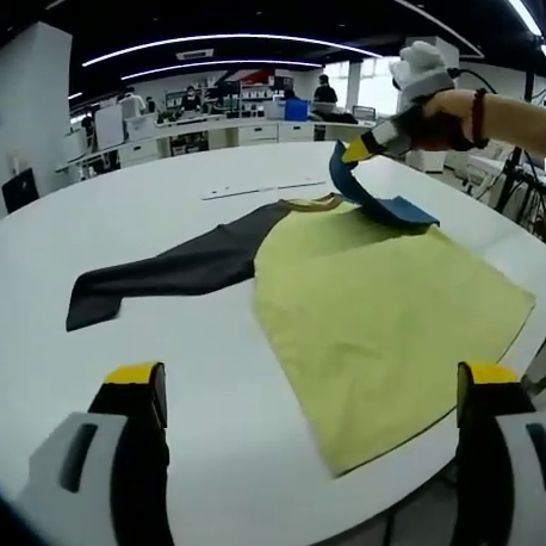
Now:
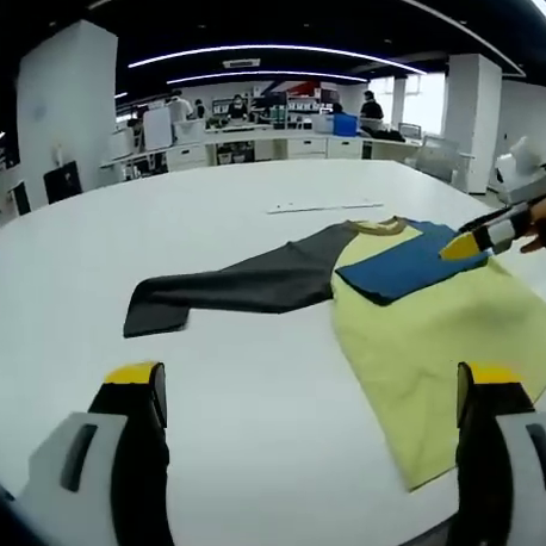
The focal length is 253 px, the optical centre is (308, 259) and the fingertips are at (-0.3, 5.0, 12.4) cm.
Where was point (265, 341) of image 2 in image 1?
[187, 323]
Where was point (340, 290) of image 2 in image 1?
[263, 267]
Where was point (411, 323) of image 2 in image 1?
[335, 294]
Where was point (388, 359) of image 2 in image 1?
[308, 333]
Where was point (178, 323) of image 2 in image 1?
[111, 313]
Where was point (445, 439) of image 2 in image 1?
[375, 420]
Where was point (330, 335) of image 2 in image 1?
[250, 313]
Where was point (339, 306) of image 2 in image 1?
[260, 283]
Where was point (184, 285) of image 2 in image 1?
[118, 275]
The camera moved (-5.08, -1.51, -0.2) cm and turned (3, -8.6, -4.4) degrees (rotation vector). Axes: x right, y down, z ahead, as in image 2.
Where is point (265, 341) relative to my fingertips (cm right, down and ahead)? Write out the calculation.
In image 1: (187, 323)
Lens distortion: too large to triangulate
Depth by eye ≈ 25.3 cm
Right of the camera ≈ -4.5 cm
Down from the camera ≈ 8.7 cm
Offset = (right, down, depth) - fingertips = (-4.5, 8.7, 25.3) - (-0.3, 5.0, 12.4) = (-4.2, 3.7, 12.9) cm
Between the fingers? no
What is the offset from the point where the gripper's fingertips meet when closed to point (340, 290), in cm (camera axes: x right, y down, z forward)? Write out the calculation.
In image 1: (263, 267)
Lens distortion: small
With the camera's turn undone = (263, 267) rotated by (-3, 8.6, 4.4) degrees = (300, 278)
Disparity in x = 300 - 340 = -40 px
Pixels from centre = 300 - 308 = -8 px
Depth = (focal length × move right - pixels from centre × move ahead) / disparity = (253 × (-5.08) - (-8) × (-0.2)) / (-40) = (-1285.24 - 1.6) / (-40) = -1286.84 / (-40) = 32.2 cm
Right of the camera = (x - centre x) × depth / focal length = (340 - 308) × 32.2 / 253 = 4.1 cm
Down from the camera = (y - centre y) × depth / focal length = (290 - 259) × 32.2 / 253 = 3.9 cm
Offset = (right, down, depth) - fingertips = (4.1, 3.9, 32.2) - (-0.3, 5.0, 12.4) = (4.4, -1.1, 19.8) cm
Between the fingers? no
